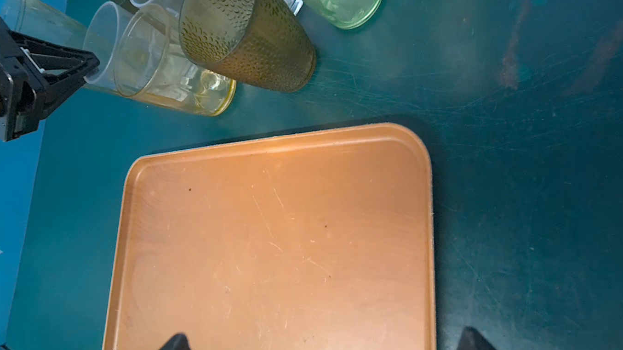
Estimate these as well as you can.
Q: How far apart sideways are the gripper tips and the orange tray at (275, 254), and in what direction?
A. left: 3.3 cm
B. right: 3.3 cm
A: A
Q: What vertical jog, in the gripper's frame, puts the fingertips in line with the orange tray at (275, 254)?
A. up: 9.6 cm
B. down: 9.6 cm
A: B
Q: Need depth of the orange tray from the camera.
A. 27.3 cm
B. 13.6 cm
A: A
